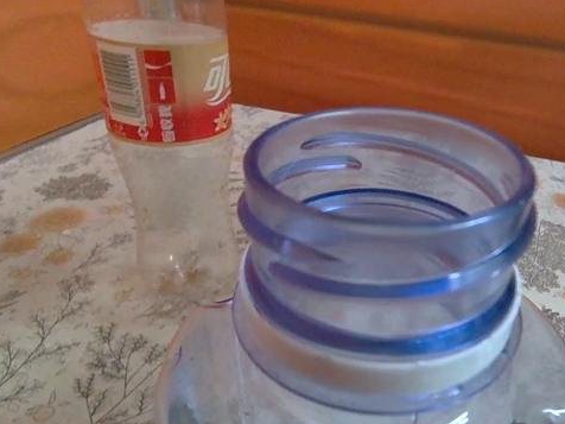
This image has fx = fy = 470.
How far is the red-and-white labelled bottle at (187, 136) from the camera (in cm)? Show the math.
True size ≈ 5.7 cm
Edges: (111, 143), (229, 133)
Apparent size = √((229 − 111)² + (143 − 133)²) = 118 px
Distance from the camera = focal length × true size / apparent size = 470 × 5.7 / 118 = 22.7 cm
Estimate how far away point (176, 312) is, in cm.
29.8
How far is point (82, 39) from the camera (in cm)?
56.8
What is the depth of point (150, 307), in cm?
30.0
